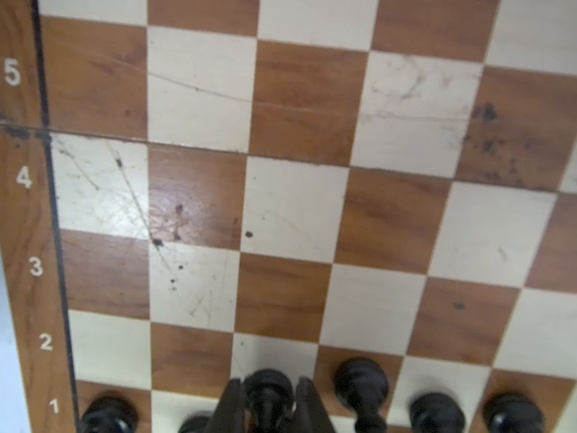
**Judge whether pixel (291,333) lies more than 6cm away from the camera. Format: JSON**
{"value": true}

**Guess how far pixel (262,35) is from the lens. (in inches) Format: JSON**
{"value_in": 3.0}

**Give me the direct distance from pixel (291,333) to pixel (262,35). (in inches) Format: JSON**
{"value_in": 3.0}

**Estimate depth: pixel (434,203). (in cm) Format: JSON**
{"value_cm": 8.9}

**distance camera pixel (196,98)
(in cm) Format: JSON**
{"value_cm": 8.0}

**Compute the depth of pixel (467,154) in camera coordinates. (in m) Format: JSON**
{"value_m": 0.085}

